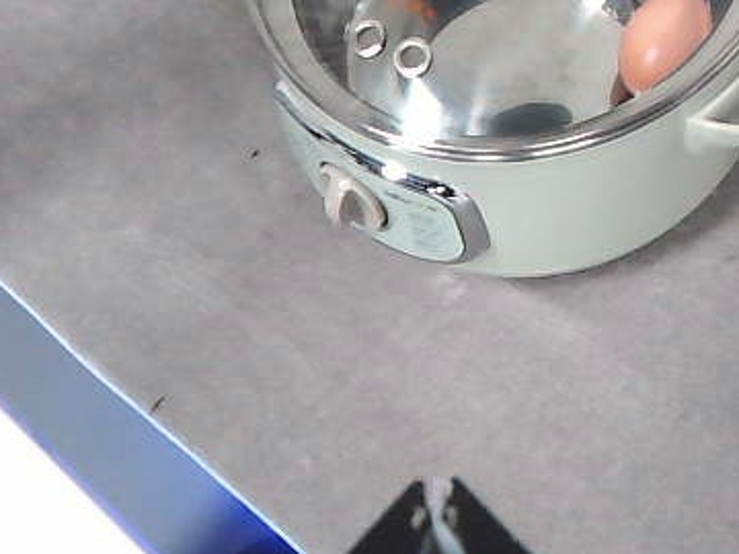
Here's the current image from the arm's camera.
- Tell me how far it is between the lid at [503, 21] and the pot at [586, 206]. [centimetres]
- 18.0 cm
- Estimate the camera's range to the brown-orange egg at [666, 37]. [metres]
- Around 0.433 m.
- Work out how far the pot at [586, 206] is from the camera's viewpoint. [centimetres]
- Roughly 40.1 cm from the viewpoint.
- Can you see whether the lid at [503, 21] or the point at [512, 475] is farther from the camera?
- That would be the lid at [503, 21].
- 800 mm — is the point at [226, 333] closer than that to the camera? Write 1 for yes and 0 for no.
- 1
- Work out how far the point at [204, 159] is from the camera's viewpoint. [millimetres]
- Roughly 566 mm.
